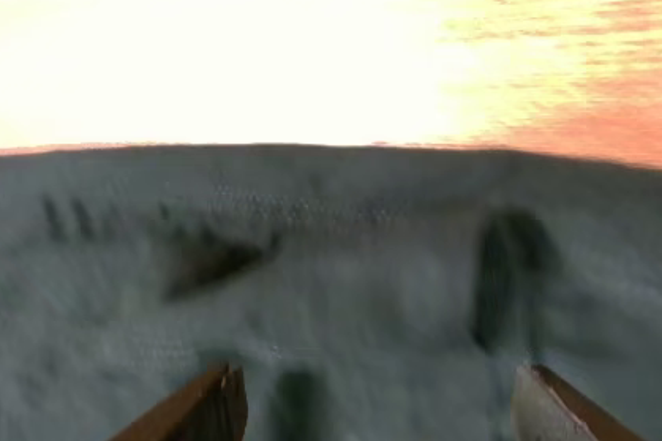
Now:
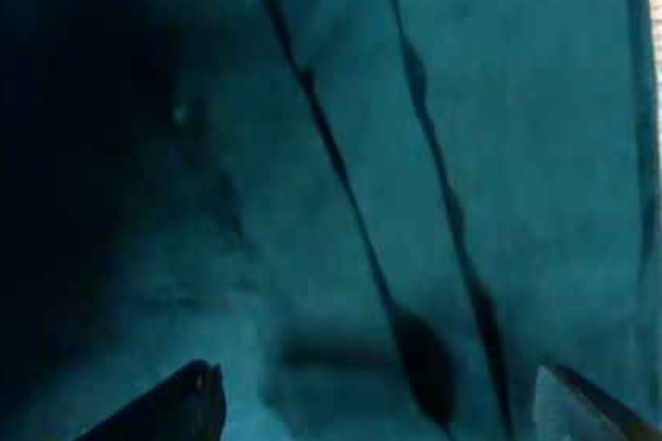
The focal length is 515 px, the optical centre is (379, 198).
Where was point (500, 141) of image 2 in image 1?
out of view
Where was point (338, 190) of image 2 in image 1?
out of view
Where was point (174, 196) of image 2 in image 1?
out of view
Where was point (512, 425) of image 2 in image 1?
moved
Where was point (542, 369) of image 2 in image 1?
on the gripper
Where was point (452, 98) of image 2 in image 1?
out of view
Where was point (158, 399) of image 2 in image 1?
on the gripper
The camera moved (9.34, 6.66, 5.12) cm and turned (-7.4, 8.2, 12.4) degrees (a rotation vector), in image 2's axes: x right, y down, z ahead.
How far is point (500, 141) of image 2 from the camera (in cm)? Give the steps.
In image 1: out of view, so can't triangulate
Depth by eye ≈ 9.7 cm
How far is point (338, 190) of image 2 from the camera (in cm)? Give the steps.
In image 1: out of view, so can't triangulate
Depth by eye ≈ 10.9 cm
